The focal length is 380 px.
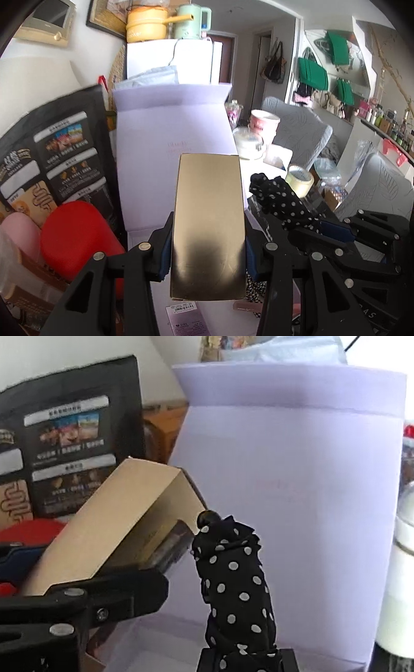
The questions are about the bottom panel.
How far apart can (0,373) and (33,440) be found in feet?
0.505

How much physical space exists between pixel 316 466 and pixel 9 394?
0.299 meters

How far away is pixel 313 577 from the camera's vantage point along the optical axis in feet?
0.935

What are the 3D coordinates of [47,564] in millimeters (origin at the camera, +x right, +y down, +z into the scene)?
(-72, 25, 158)

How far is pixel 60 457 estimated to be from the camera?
1.111 feet

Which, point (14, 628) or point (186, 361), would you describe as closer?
point (14, 628)

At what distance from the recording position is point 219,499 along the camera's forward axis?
0.344 m

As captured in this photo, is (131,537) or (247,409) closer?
(131,537)

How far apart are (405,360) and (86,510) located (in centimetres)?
81.9

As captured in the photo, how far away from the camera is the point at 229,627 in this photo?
0.111 meters

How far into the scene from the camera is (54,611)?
106mm

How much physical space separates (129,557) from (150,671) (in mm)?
225

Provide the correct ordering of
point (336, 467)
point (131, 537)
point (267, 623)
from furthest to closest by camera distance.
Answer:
point (336, 467) > point (131, 537) > point (267, 623)

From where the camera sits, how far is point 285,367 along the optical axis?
1.055 ft

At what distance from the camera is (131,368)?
322mm

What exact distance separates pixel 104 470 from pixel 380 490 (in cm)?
24.4

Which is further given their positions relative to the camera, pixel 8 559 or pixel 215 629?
pixel 8 559

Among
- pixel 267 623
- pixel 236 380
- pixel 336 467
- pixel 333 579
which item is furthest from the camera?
pixel 236 380

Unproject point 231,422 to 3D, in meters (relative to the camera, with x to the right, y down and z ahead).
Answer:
(0.023, -0.084, 0.376)

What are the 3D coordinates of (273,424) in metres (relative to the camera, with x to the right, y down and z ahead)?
(0.063, -0.078, 0.356)

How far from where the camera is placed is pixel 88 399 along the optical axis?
0.329 meters

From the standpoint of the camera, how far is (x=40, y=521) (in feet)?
1.010

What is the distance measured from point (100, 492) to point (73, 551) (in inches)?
1.29
